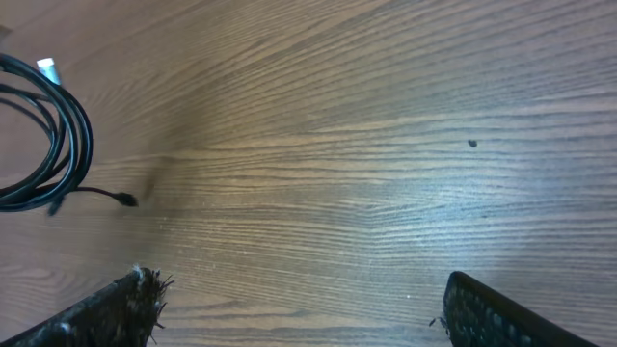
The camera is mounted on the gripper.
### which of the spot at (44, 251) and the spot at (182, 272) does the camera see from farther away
The spot at (44, 251).

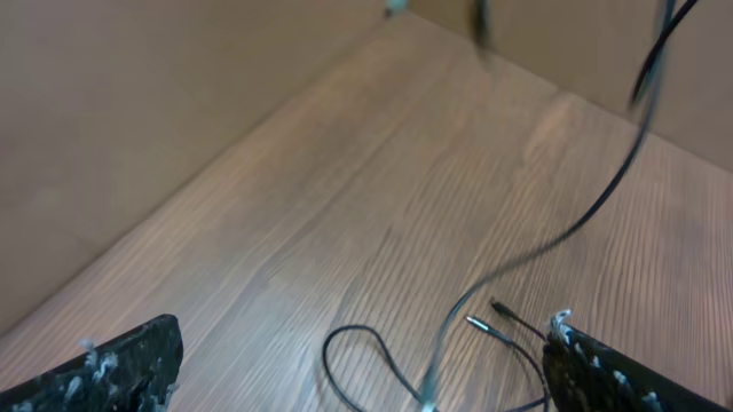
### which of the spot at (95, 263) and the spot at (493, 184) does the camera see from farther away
The spot at (493, 184).

